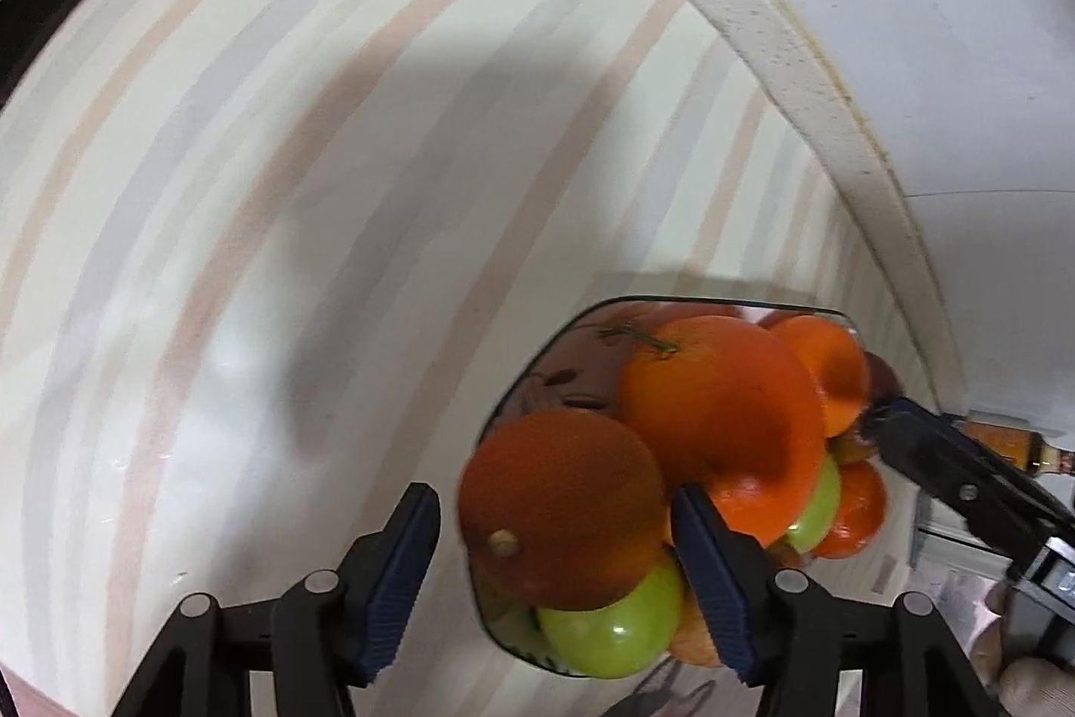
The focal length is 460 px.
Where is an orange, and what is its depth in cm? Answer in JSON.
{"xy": [559, 493], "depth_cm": 9.9}
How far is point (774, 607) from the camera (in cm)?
6.6
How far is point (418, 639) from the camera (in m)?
0.158
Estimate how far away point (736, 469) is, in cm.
12.2
